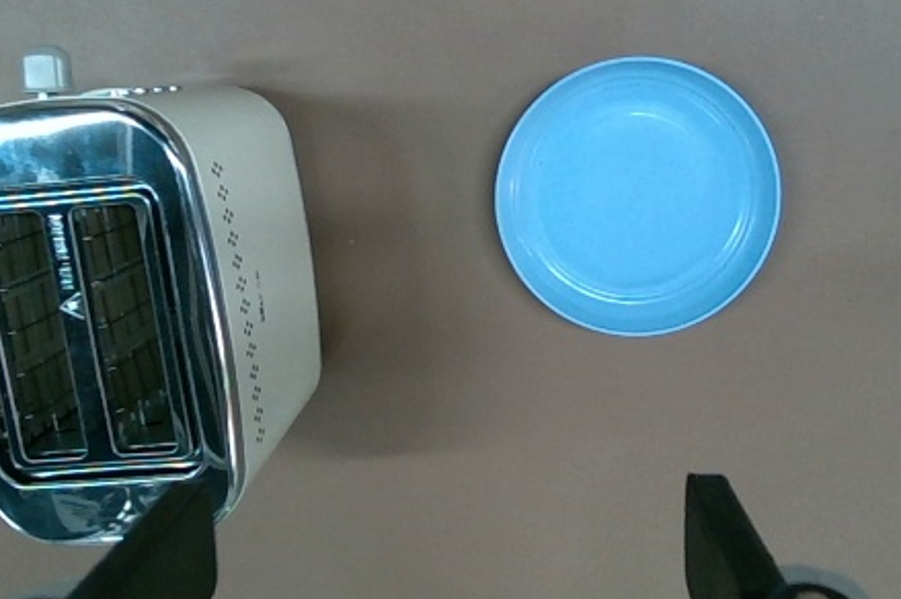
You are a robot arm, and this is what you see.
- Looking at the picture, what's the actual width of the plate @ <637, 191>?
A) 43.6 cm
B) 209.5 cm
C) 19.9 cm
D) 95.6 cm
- C)
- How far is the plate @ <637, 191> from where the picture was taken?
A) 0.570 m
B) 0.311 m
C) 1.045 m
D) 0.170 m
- A)
